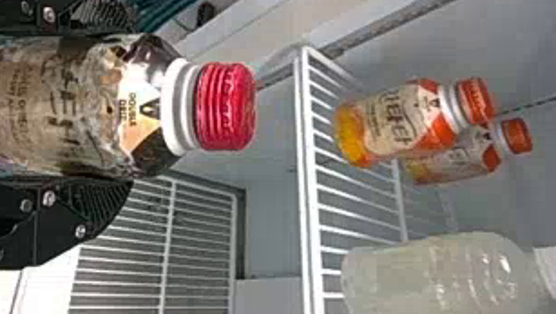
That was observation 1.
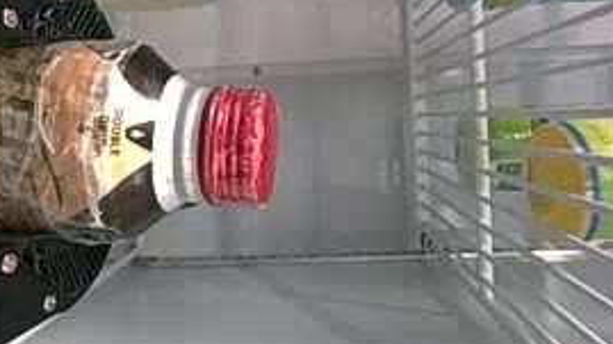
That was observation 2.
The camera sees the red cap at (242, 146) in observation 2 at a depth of 14.7 centimeters.
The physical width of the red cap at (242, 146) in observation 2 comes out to 2.3 centimeters.
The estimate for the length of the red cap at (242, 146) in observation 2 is 3.5 centimeters.
